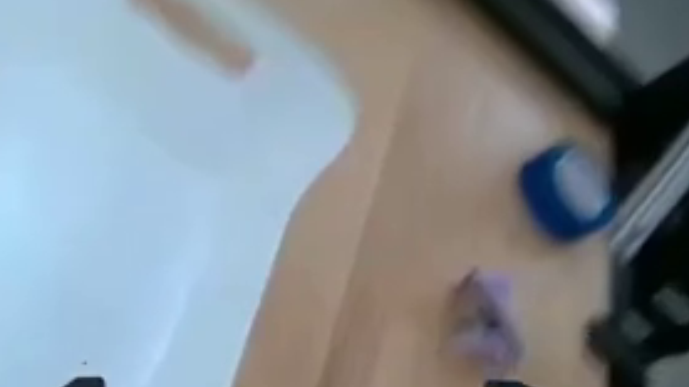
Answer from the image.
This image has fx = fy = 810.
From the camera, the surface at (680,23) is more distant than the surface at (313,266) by 3.19 m.
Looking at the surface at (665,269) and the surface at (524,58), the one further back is the surface at (665,269).
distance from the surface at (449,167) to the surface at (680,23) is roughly 3.39 m
